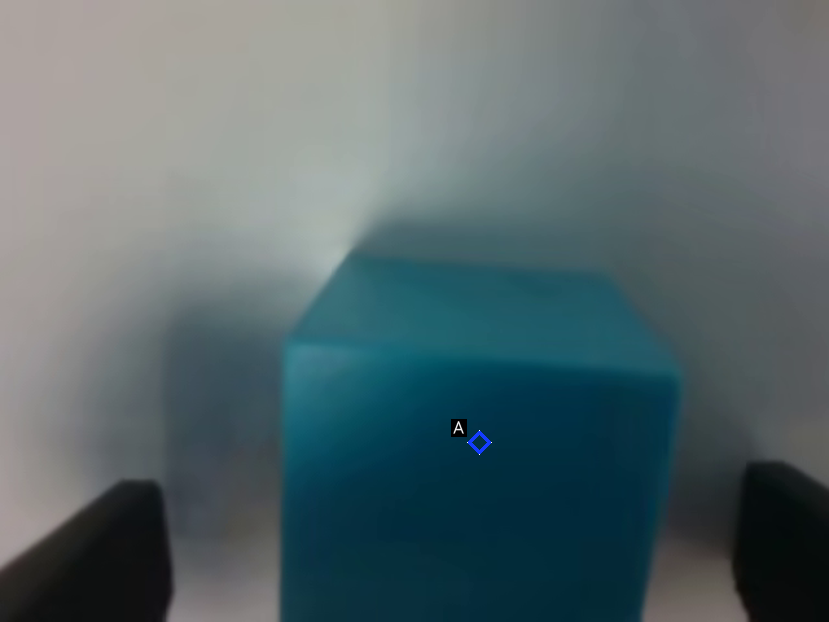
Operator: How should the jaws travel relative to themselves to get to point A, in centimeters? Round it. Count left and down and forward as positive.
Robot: [0, -3, -2]
